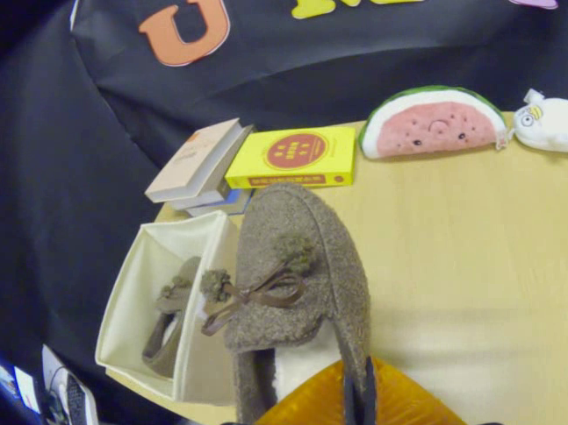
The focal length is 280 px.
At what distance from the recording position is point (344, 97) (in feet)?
2.50

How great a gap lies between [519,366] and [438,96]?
1.723 feet

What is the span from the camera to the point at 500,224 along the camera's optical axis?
346 millimetres

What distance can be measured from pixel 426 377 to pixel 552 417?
0.18 metres

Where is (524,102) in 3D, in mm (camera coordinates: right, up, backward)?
(674, 419, -559)

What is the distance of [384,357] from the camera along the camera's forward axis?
0.29 m

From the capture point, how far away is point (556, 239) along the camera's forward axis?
0.909ft

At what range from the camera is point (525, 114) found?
1.277 ft

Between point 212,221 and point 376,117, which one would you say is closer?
point 212,221

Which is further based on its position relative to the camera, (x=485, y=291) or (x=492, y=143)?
(x=492, y=143)

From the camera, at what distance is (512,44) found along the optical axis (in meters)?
0.44

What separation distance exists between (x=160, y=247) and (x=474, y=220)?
1.764ft

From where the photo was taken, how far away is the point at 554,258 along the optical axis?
25.9 centimetres

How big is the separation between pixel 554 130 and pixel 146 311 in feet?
2.75

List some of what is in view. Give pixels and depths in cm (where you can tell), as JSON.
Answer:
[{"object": "yellow book", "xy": [294, 156], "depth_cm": 58.7}, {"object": "white plush", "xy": [556, 125], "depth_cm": 32.7}, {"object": "watermelon plush", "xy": [432, 123], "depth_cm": 45.1}, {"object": "brown woollen shoe", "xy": [294, 275]}, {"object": "counter", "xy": [503, 265], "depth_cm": 29.5}, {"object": "open cream storage box", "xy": [140, 301], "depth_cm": 40.6}]

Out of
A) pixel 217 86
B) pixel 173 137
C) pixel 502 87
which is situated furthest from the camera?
pixel 173 137

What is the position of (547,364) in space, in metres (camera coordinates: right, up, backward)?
(0.282, -0.201, -0.166)

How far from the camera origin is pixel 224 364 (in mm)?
298
